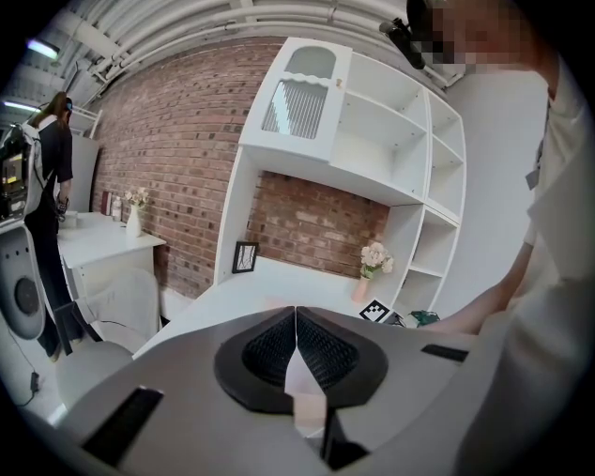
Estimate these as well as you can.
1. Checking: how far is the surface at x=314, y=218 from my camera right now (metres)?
Looks like 0.749 m.
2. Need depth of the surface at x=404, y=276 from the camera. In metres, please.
The camera is 0.476 m from the surface at x=404, y=276.
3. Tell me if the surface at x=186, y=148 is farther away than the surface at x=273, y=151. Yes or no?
Yes
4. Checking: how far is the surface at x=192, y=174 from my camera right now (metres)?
About 0.699 m from the camera.
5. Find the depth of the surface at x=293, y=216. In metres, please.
0.746 m, roughly.
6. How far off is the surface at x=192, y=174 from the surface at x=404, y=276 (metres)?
Looks like 1.211 m.
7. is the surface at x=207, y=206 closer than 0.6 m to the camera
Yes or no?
No
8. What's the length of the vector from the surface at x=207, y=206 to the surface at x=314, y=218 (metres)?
Straight line: 0.617 m.
